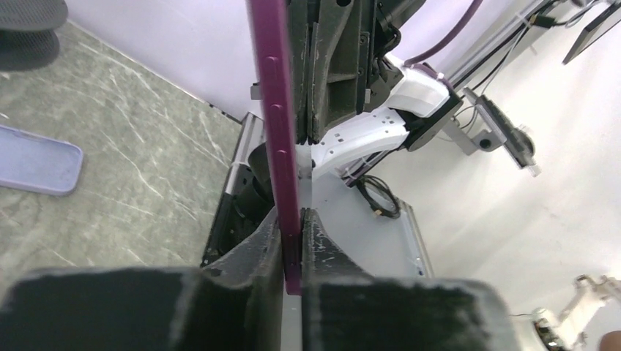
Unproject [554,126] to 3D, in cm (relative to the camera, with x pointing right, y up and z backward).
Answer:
(70.0, 14.5, -89.3)

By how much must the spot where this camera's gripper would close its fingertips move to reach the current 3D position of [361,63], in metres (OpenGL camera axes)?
(0.038, 0.087, -0.044)

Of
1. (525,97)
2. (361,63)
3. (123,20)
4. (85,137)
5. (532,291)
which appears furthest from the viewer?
(532,291)

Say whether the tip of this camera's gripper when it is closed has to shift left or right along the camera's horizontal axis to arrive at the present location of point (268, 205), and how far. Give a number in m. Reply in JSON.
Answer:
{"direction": "left", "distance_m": 0.056}

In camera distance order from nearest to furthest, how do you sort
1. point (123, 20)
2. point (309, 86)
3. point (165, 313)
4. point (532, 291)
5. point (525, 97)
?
1. point (165, 313)
2. point (309, 86)
3. point (123, 20)
4. point (525, 97)
5. point (532, 291)

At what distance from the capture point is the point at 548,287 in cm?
145.6

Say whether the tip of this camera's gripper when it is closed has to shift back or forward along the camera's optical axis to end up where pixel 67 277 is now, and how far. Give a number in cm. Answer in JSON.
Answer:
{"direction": "back", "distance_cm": 11.5}

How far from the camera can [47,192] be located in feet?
1.138

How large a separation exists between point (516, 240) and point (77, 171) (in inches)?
57.14

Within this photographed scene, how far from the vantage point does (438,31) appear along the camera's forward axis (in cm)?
61.9

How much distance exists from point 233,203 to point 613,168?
1.191 meters

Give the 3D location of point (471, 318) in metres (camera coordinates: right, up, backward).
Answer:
(0.016, -0.014, -0.032)

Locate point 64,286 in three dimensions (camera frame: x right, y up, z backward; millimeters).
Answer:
(-26, -12, -34)

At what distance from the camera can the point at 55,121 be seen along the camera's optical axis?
41.1 cm

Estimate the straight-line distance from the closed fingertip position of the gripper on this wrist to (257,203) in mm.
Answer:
340

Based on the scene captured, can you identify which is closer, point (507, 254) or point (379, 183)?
point (379, 183)

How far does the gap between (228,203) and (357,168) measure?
40.1cm

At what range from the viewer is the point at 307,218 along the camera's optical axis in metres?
0.123

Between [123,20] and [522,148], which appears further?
[123,20]

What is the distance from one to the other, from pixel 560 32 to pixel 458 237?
0.802m

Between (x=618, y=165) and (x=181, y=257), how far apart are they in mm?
1286

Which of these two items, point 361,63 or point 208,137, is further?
point 208,137

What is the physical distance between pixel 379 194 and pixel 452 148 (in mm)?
277

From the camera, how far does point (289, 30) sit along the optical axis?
0.498ft

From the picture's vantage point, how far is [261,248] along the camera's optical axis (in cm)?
9.4

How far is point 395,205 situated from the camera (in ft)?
2.870

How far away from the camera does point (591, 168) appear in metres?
0.998
